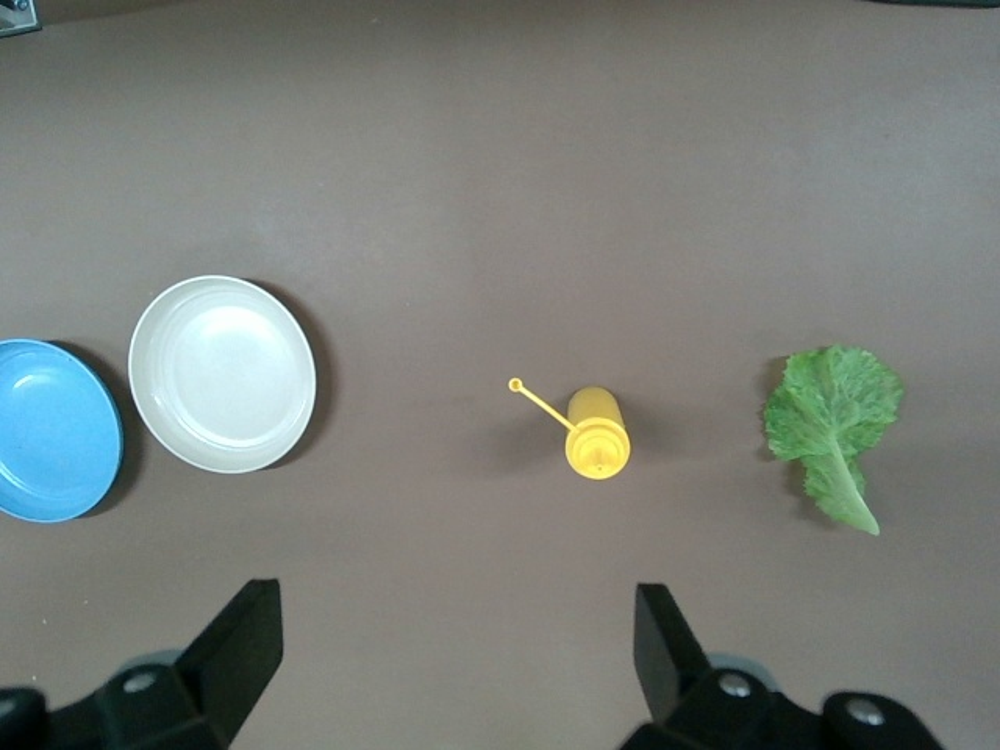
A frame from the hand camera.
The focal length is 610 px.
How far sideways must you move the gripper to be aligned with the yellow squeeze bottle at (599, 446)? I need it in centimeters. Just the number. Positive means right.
+8.2
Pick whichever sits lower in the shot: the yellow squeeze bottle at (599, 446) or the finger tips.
the finger tips
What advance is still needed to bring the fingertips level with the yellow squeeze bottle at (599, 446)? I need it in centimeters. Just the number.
27.2
